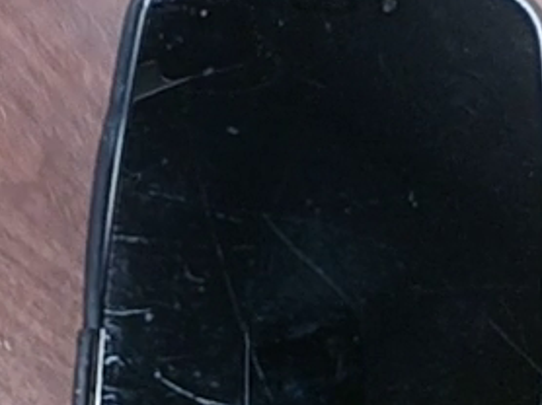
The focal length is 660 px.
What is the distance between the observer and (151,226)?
100mm

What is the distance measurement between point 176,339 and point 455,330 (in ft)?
0.134

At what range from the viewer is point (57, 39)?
10.11 inches

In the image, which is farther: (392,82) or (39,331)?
(39,331)

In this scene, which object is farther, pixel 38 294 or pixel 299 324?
pixel 38 294

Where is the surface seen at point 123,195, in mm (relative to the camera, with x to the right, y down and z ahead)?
(-23, -1, 101)

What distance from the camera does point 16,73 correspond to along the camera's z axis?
0.812 feet

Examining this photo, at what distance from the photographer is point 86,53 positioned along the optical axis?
25.7 centimetres

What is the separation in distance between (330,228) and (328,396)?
0.025m

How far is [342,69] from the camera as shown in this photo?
0.106m

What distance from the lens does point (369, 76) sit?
0.105 meters

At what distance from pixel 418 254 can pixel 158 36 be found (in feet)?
0.183

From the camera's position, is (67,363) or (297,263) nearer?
(297,263)

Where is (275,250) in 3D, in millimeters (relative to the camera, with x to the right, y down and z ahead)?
(1, 7, 98)

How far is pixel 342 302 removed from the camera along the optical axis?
9.5 cm

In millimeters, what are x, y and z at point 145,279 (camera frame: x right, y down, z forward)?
(-19, 11, 98)

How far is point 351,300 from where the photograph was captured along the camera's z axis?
3.74 inches

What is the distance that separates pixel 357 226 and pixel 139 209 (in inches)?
1.31

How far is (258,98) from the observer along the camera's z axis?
105 millimetres

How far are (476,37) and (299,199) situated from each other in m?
0.042
